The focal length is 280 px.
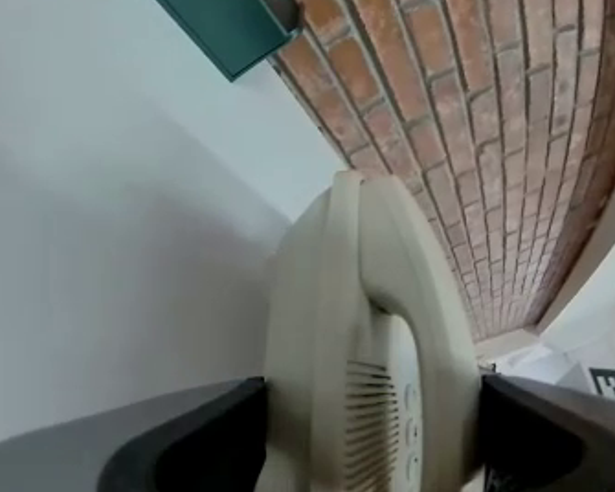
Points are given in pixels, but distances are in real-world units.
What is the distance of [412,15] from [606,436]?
0.436m

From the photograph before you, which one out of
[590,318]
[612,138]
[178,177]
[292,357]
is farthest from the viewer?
[590,318]

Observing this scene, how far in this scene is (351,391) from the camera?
0.070 meters

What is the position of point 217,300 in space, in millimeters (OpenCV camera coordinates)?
(-57, 34, 176)

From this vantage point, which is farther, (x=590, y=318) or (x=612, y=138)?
(x=590, y=318)

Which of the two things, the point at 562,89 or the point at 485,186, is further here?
the point at 485,186

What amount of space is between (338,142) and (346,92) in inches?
3.62

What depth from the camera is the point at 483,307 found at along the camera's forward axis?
133.8 cm

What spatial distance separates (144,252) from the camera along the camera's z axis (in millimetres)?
142

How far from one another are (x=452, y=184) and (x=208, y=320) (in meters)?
0.565

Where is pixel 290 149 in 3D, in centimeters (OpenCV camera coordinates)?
(-2.2, -11.5, 32.7)

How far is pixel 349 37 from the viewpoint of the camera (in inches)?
12.49

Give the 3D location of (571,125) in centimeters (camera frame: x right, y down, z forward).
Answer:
(54.3, -26.6, 39.1)

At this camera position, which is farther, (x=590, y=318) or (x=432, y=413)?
(x=590, y=318)

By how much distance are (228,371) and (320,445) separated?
11.2 cm

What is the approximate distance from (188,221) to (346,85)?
325mm

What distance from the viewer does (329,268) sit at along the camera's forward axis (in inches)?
3.12

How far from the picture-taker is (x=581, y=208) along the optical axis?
61.6cm

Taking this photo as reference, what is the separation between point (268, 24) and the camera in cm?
19.9

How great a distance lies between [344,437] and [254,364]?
0.127m

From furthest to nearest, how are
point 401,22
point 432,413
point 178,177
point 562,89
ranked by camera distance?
point 562,89 > point 401,22 > point 178,177 > point 432,413

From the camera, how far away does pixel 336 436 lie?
0.065 metres

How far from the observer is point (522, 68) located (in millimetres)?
320
